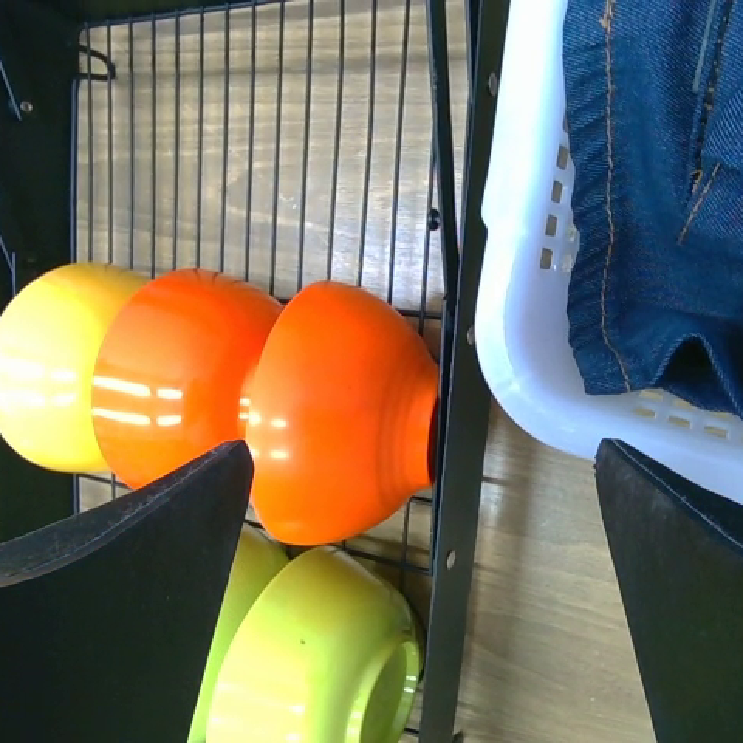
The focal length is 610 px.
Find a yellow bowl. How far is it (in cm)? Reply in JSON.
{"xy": [39, 362], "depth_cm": 27.1}
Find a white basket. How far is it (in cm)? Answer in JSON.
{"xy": [519, 280], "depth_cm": 18.3}
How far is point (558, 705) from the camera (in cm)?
30.3
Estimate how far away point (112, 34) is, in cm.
36.5
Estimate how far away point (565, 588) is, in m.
0.29
